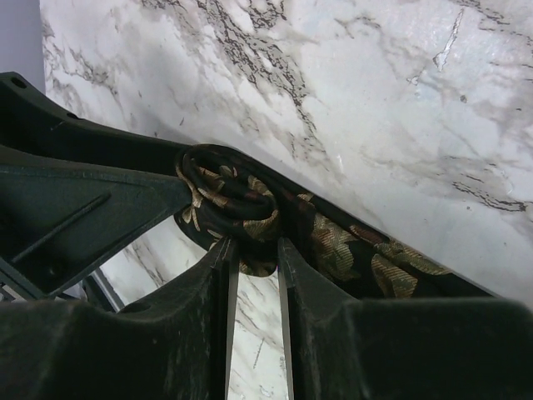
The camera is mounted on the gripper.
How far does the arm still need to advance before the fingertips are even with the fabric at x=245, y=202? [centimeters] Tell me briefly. Around 1.5 cm to go.
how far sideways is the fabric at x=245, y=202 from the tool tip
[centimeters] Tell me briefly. Maybe 0.5 cm to the left.
